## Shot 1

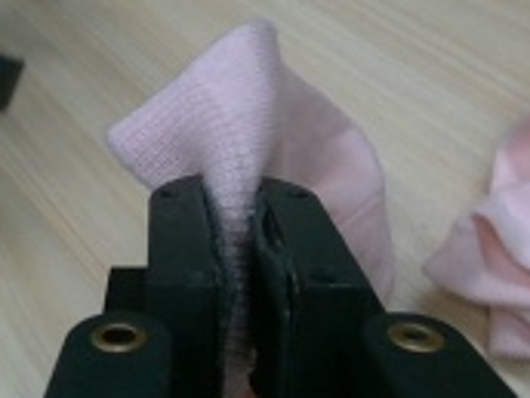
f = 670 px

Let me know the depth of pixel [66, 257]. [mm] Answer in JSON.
{"result_mm": 220}

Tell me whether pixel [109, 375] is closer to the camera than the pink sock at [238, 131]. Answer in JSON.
{"result": true}

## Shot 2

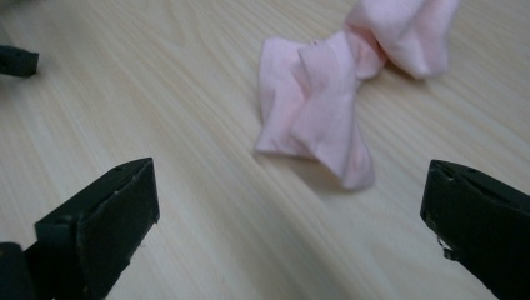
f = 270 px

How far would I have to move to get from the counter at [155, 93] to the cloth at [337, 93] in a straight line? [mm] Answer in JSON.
{"result_mm": 133}

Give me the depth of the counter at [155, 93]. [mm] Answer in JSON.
{"result_mm": 204}

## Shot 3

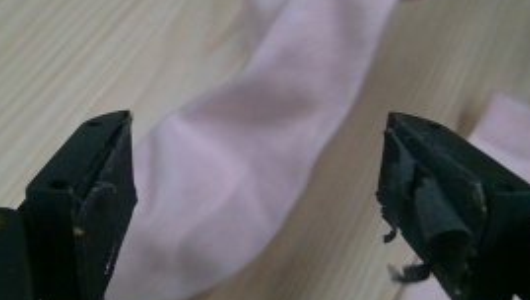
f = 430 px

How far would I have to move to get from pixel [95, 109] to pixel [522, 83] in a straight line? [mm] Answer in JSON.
{"result_mm": 185}

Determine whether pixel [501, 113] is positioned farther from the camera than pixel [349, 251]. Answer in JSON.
{"result": true}

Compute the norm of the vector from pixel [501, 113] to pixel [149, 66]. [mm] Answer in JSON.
{"result_mm": 153}

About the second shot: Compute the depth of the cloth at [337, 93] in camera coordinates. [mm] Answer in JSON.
{"result_mm": 159}

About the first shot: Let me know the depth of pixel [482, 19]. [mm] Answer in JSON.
{"result_mm": 260}

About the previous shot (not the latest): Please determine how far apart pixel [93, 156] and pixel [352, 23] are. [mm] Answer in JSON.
{"result_mm": 202}

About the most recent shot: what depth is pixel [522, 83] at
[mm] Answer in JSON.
{"result_mm": 190}

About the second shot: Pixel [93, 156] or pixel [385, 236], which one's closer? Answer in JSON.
{"result": "pixel [385, 236]"}

